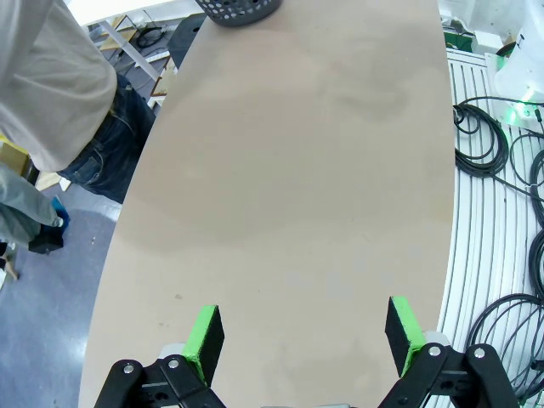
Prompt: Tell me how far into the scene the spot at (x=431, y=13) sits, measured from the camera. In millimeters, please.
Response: The spot at (x=431, y=13) sits about 539 mm away.

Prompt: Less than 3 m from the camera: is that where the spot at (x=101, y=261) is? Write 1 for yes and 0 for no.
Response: 1

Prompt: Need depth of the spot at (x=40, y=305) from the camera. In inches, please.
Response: It's roughly 62 in from the lens.

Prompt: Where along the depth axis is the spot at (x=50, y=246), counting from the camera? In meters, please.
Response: Depth: 1.61 m.

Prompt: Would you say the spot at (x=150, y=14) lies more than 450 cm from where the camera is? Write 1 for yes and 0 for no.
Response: 0

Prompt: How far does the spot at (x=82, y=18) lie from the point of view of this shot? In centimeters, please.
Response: Depth: 95 cm.

